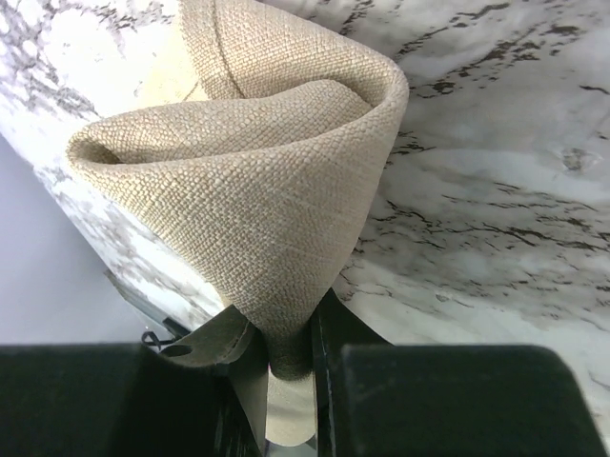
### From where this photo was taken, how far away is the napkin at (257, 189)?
About 77 mm

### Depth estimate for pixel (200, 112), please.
About 88 mm

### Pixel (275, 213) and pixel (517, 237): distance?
About 69 mm

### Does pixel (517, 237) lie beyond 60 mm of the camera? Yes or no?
Yes

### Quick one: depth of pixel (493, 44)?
About 78 mm

